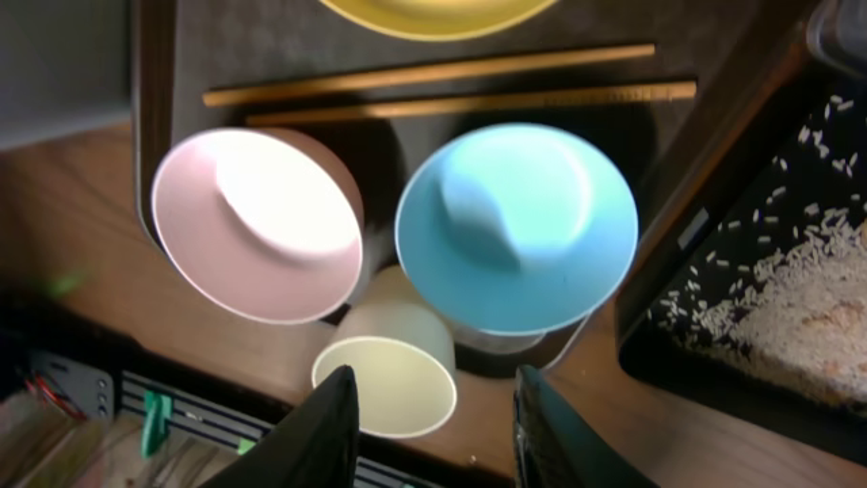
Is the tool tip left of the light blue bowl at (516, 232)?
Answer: yes
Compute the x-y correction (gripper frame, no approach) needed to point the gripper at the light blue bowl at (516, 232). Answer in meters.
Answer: Move the gripper 0.052 m right and 0.035 m down.
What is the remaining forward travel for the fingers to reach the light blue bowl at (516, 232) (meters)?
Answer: Close to 0.176 m.
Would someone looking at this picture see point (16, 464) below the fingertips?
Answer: Yes.
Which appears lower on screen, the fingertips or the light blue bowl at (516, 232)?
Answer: The fingertips are lower in the picture.
